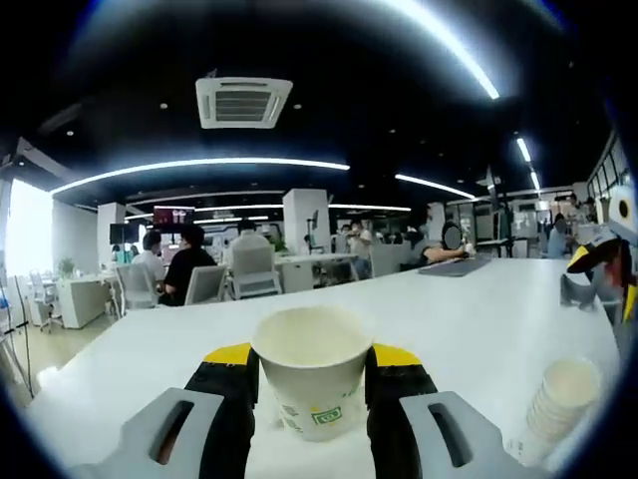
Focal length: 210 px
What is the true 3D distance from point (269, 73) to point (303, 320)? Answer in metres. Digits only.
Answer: 2.33
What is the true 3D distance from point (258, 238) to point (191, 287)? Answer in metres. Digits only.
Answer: 1.08
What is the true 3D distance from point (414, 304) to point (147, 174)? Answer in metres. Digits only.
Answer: 5.30
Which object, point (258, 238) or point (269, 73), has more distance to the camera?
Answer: point (258, 238)
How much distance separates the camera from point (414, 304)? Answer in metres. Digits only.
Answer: 0.62
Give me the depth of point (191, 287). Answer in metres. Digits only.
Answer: 1.33
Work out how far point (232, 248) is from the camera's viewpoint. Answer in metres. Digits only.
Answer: 2.14
